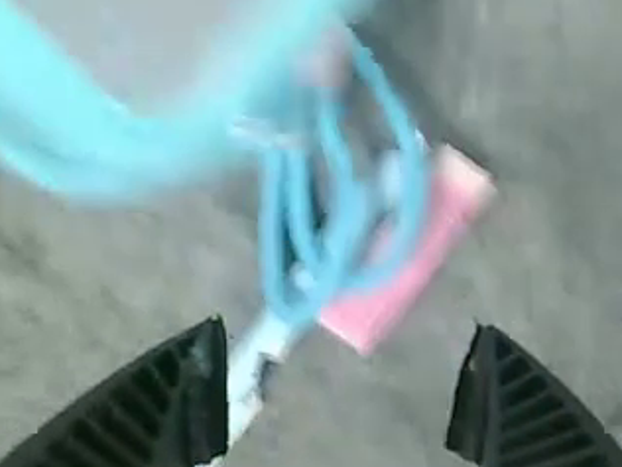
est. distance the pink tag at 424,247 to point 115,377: 5.8 in.
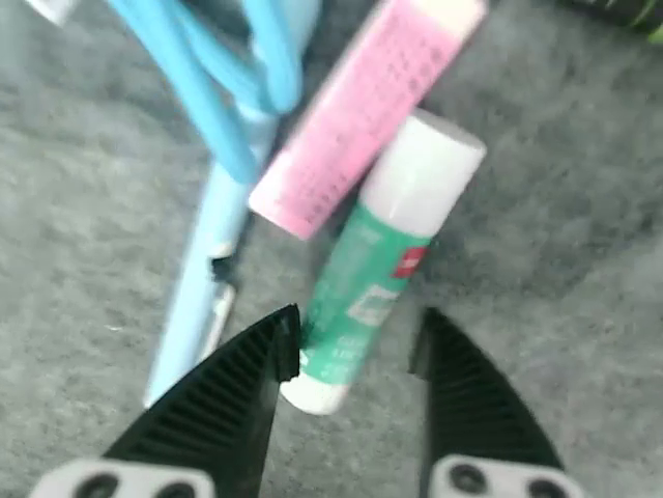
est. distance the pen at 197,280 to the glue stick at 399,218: 2.5 in.
